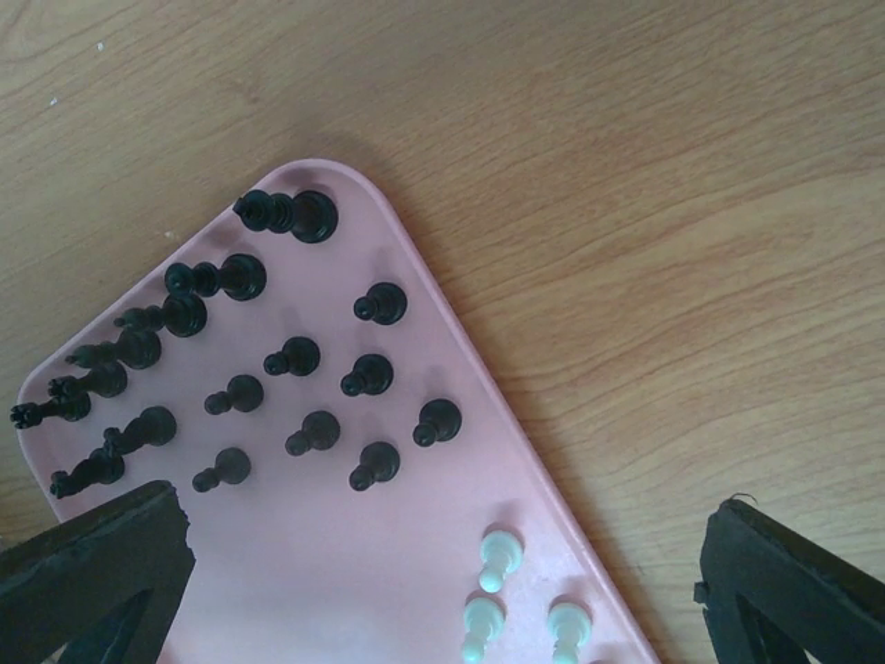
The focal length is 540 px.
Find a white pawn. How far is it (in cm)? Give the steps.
Pixel: (499, 549)
Edges: (495, 590), (505, 532)
Span in the image = √((505 − 495)² + (590 − 532)²) = 59 px
True span ≈ 2.2 cm
Distance from the camera = focal length × true span ÷ span in the image = 540 × 2.2 ÷ 59 = 20.1 cm
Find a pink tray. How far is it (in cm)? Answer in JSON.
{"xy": [314, 570], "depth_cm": 23.0}
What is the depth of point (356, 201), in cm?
19.9
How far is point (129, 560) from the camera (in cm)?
7.6
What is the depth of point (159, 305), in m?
0.23
